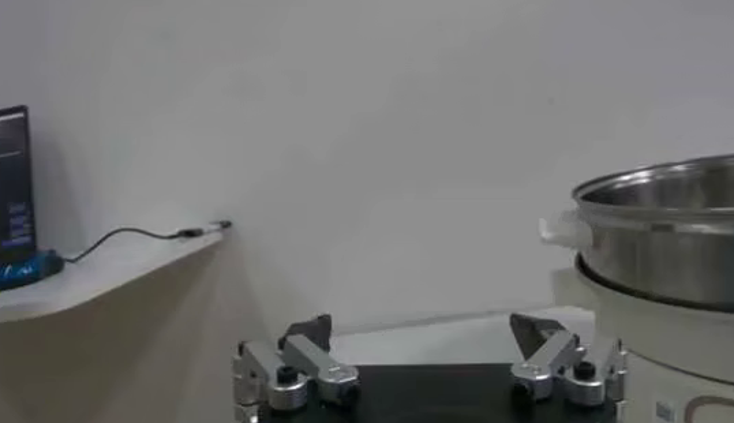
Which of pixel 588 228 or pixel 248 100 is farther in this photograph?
pixel 248 100

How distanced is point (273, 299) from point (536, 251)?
0.45m

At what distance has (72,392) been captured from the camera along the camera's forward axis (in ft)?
2.87

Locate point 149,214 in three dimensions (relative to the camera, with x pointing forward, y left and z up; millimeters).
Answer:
(796, 373, -6)

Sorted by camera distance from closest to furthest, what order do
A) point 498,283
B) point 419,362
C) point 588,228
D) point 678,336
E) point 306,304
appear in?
point 678,336, point 588,228, point 419,362, point 498,283, point 306,304

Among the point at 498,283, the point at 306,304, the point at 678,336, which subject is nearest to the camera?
the point at 678,336

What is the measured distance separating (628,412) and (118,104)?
84.0 cm

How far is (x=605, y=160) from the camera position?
0.66 m

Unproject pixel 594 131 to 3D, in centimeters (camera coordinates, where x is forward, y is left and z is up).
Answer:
(65.2, -34.3, 12.0)

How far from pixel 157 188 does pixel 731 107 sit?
0.91 m

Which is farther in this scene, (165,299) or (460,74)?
(165,299)

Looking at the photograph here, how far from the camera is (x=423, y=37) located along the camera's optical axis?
26.60 inches

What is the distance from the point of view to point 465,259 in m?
0.71

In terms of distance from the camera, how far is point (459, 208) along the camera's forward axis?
2.307 feet

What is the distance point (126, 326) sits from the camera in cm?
83.5

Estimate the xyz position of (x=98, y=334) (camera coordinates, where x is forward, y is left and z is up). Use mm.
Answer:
(846, 488, -226)

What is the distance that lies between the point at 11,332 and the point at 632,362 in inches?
40.61

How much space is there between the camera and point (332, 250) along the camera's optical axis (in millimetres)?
749

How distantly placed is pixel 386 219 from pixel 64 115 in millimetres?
578

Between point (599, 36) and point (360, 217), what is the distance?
17.74 inches

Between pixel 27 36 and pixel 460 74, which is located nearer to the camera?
pixel 460 74

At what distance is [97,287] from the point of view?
1.672 feet

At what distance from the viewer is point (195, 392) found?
83.1cm
